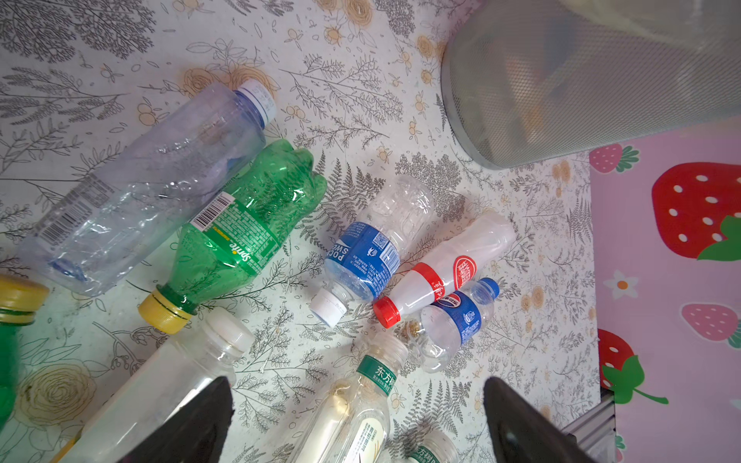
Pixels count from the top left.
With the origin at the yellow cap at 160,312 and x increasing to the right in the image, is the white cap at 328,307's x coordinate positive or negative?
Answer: Positive
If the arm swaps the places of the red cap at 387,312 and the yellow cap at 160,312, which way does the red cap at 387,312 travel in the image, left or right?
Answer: Left
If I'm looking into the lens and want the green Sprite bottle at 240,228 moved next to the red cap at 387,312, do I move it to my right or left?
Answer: Left
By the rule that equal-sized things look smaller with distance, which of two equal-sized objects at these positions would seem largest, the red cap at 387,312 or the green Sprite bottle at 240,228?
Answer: The green Sprite bottle
